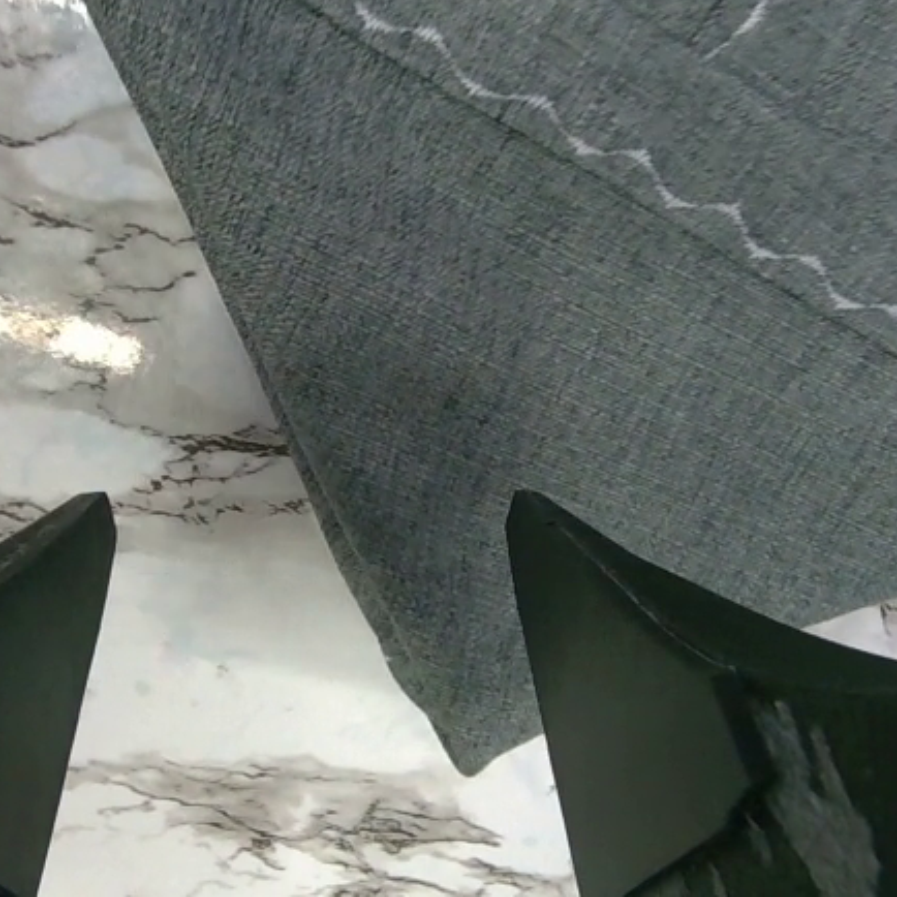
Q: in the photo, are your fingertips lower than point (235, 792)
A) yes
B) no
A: B) no
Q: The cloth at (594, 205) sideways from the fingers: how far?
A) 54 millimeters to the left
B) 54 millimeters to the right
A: B) 54 millimeters to the right
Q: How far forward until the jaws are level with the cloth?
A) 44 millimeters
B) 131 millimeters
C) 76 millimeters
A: A) 44 millimeters
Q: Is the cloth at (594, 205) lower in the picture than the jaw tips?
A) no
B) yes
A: A) no
